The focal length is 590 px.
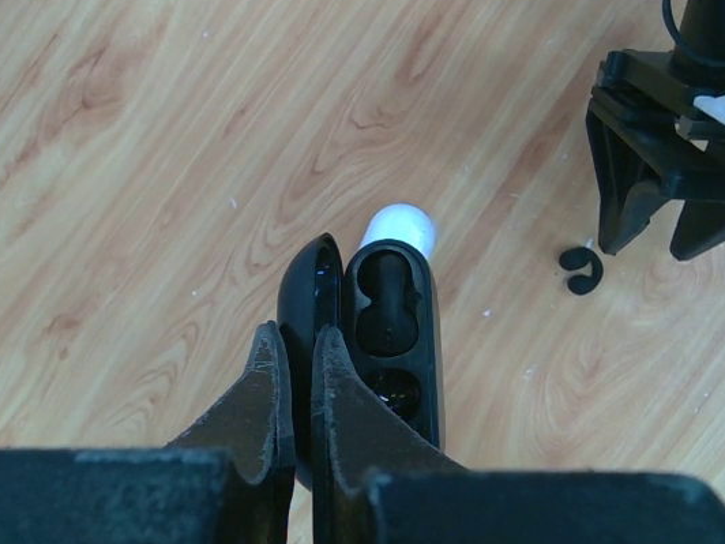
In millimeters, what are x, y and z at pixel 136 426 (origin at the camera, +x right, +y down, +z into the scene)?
(-147, 100, 372)

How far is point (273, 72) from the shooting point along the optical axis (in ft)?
1.29

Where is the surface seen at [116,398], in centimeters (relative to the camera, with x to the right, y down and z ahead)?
(-16.3, 8.4, 37.7)

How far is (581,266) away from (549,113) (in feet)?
0.31

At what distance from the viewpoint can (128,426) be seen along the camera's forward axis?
0.37 meters

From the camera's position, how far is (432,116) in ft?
1.23

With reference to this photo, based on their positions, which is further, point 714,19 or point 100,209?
point 100,209

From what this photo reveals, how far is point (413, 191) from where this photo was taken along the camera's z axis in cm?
37.0

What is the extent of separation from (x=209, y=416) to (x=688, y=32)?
0.23 meters

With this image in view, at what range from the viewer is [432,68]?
380mm

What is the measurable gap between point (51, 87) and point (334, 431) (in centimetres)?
43.3

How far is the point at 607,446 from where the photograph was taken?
0.34 metres

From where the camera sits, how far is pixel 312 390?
0.10 meters

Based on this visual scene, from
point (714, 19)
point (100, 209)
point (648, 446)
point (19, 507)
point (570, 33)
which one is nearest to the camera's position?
point (19, 507)

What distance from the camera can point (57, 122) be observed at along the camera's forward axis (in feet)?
1.35

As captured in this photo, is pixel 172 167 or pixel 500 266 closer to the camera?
pixel 500 266

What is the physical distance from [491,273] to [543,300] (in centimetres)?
3.3

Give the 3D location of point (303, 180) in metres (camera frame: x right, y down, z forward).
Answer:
(-0.039, -0.059, 0.381)

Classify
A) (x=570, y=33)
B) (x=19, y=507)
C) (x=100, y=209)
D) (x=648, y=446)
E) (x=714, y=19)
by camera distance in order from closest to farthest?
(x=19, y=507), (x=714, y=19), (x=648, y=446), (x=570, y=33), (x=100, y=209)

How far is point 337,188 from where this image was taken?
1.237 ft

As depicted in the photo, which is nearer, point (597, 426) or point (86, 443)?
point (597, 426)

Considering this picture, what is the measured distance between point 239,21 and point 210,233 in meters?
0.15

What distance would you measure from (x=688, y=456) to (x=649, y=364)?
0.167ft
